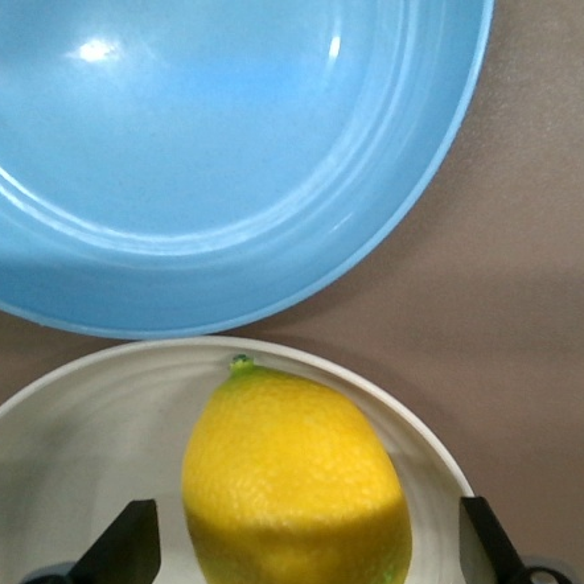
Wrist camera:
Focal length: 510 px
teleop check: sideways distance from claw to the lemon in millimeters? Answer: left 3 millimetres
Give the up/down error between the gripper's forward axis and the lemon, measured in the wrist camera view. Give it in millimeters. Answer: up 16 millimetres
